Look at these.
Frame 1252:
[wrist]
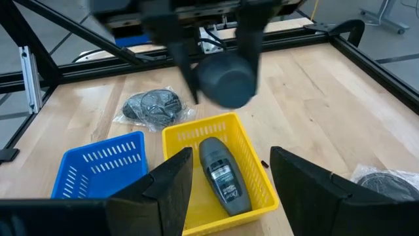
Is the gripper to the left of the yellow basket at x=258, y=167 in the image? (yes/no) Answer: yes
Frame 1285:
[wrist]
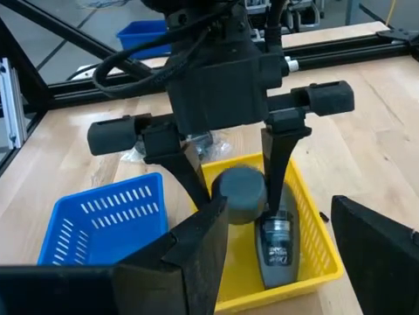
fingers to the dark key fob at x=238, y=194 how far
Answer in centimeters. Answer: roughly 9.1 cm
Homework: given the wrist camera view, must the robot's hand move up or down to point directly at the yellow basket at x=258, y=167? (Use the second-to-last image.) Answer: Nudge it down.
